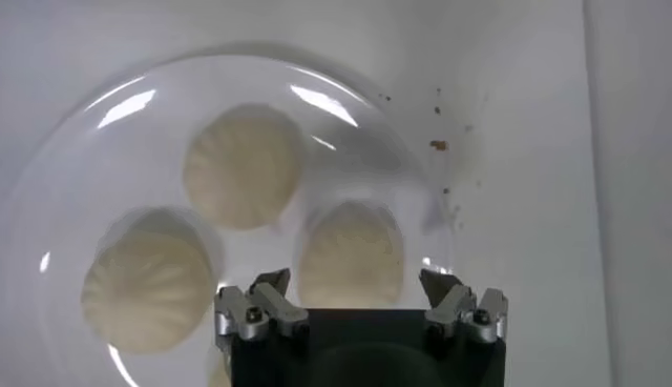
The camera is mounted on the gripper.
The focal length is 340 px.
Judging by eye, the plate at pixel 420,158 is 27.8 centimeters from the camera.
The spot at 37,31 is at a depth of 24.2 centimeters.
The depth of the spot at 93,268 is 23.8 centimeters.
The spot at 201,183 is at a depth of 24.9 centimeters.
The camera's distance to the spot at 308,166 comes out to 25.9 centimeters.
The distance from the camera to the spot at 447,22 is 28.6 centimeters.
